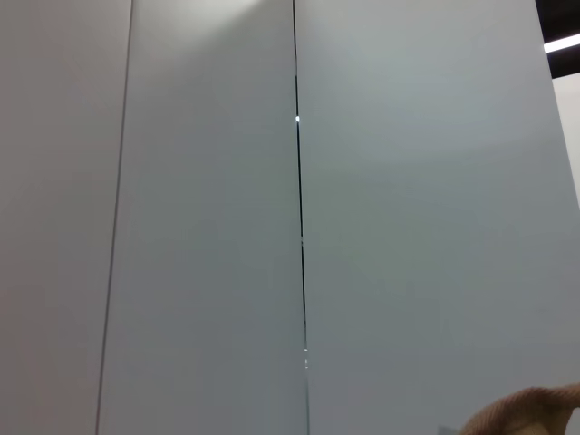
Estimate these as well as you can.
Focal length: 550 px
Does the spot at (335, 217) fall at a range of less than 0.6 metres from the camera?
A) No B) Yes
A) No
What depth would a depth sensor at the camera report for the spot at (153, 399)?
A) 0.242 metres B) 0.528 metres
B) 0.528 metres
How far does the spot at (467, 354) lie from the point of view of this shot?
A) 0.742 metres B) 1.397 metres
A) 0.742 metres
